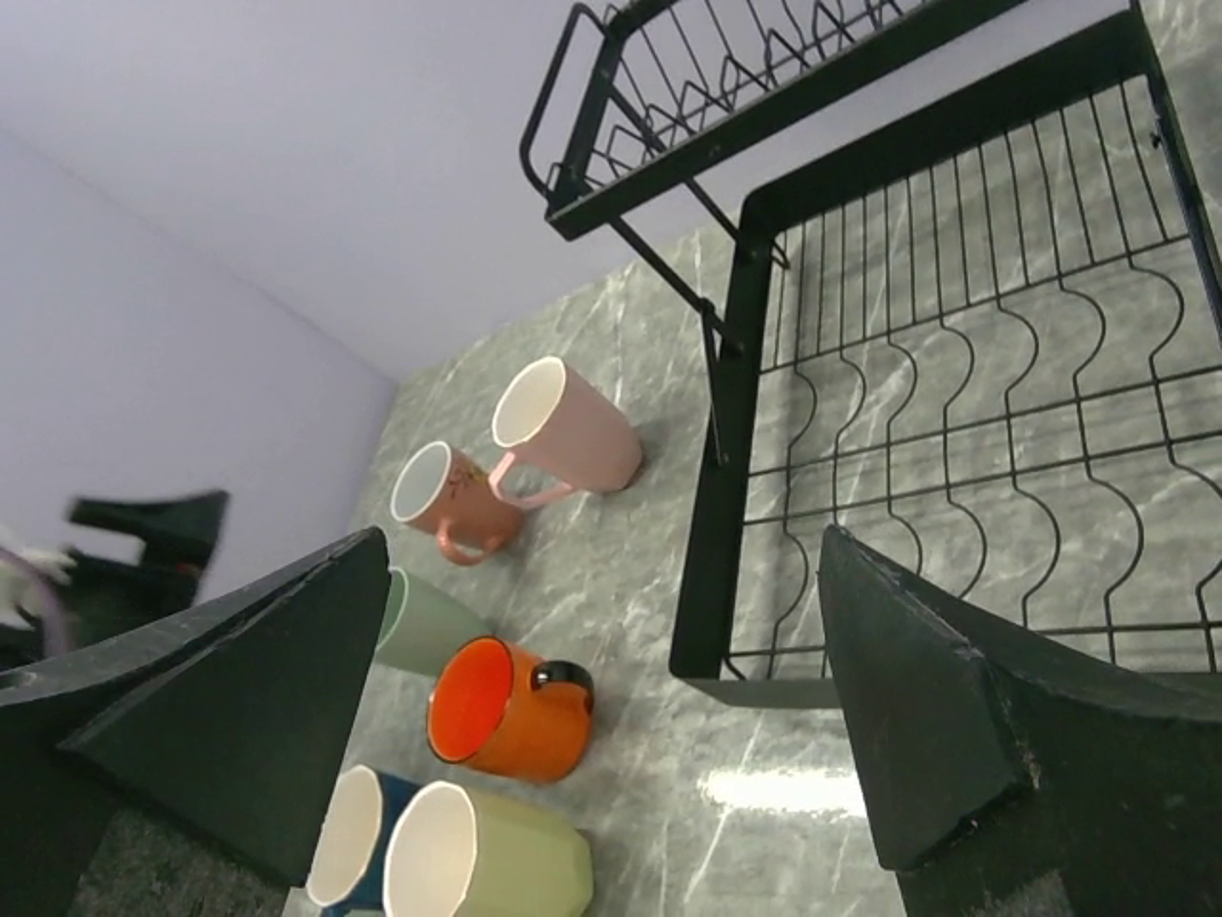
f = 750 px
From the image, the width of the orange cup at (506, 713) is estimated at 8.3 cm.
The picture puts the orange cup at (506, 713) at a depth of 48.2 cm.
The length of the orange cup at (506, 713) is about 11.7 cm.
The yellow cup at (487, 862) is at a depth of 40.7 cm.
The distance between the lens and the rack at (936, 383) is 48.9 cm.
